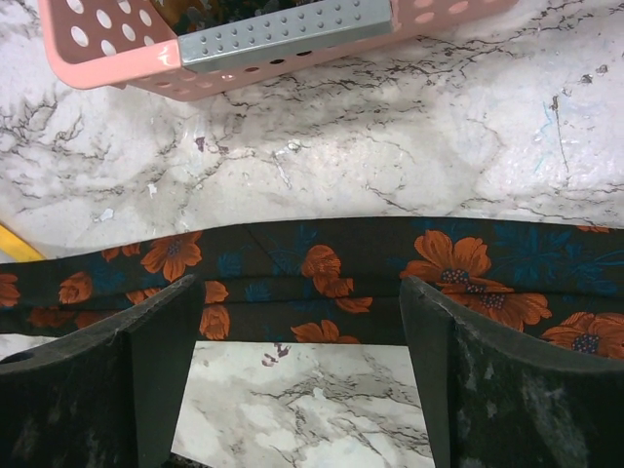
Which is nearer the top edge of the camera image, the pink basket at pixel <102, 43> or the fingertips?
the pink basket at pixel <102, 43>
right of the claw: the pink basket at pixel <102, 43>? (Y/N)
N
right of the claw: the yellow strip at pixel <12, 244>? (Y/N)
N
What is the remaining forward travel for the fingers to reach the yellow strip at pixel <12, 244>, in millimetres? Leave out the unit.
96
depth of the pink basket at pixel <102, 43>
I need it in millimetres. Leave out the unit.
182
